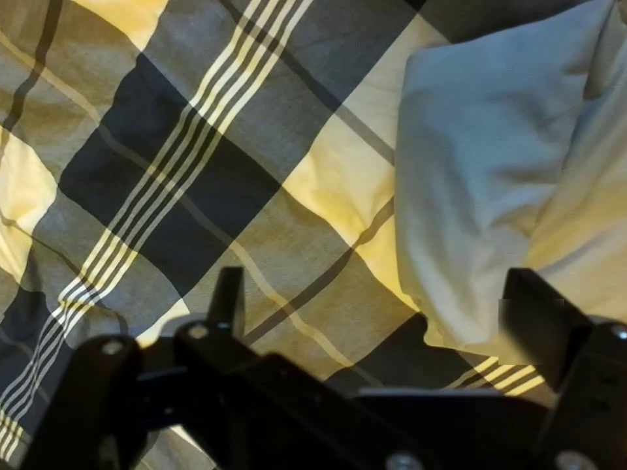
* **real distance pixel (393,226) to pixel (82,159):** 11.1 in
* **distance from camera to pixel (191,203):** 16.3 in
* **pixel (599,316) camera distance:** 12.5 in
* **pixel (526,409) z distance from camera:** 3.8 in
